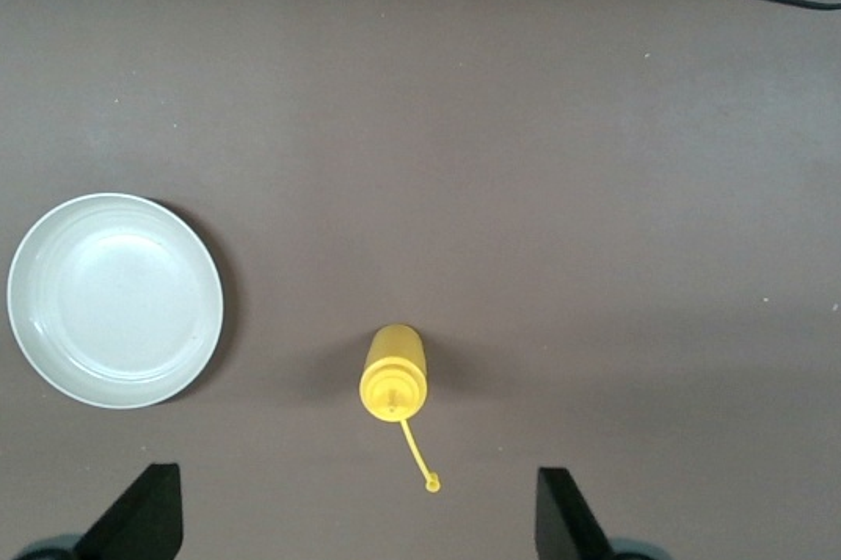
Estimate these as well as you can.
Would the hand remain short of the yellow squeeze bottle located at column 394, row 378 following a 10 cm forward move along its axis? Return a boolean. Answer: true
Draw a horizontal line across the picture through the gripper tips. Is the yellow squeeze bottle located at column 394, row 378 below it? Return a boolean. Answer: false
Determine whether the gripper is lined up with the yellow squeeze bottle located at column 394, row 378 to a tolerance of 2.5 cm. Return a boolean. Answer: false
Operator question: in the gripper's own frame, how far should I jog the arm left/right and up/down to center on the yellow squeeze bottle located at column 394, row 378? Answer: right: 0.7 cm and down: 5.4 cm
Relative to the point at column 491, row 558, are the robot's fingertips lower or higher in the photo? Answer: higher
